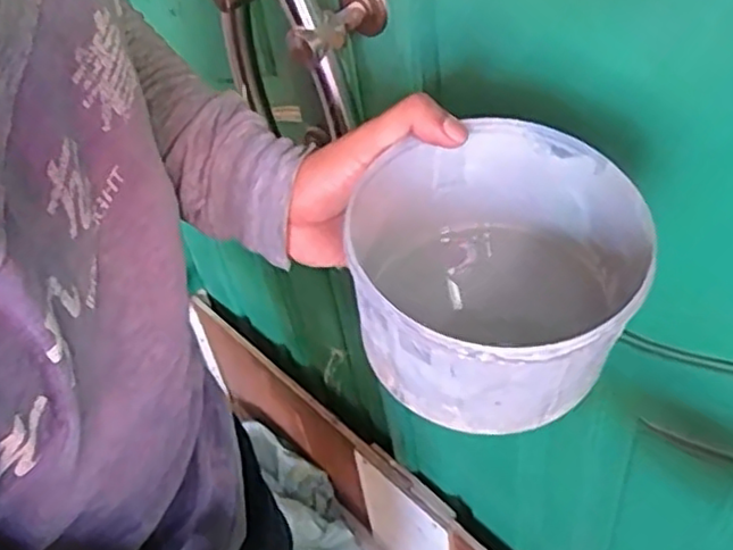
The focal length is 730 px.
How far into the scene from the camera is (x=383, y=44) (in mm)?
555

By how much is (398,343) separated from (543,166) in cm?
13.1

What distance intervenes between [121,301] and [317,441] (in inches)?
37.50

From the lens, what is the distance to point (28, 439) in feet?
0.834

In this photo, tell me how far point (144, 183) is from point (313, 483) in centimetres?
105.1

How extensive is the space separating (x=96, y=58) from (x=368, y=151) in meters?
0.140

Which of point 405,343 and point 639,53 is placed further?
point 639,53

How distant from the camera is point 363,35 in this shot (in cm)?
55.9

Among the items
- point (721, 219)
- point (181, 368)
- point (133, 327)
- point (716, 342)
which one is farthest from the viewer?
point (716, 342)

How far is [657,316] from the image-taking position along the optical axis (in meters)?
0.527

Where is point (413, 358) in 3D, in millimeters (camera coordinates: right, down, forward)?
(21, 38, 334)

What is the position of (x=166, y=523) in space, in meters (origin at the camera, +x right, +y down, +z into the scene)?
(-0.132, 0.164, 0.476)

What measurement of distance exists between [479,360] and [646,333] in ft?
0.929

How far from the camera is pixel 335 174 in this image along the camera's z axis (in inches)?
15.11

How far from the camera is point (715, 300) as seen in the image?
19.01 inches

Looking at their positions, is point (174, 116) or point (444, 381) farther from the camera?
point (174, 116)

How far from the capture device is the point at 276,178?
0.395 meters

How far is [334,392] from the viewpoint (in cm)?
119.1

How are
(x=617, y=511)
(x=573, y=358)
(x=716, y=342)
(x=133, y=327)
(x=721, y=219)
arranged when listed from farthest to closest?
(x=617, y=511) > (x=716, y=342) > (x=721, y=219) > (x=133, y=327) > (x=573, y=358)

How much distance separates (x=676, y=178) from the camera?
44.7 centimetres

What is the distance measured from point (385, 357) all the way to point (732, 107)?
0.226 m

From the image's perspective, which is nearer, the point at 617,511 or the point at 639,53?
the point at 639,53

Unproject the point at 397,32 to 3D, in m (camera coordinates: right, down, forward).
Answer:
(0.022, -0.179, 0.540)
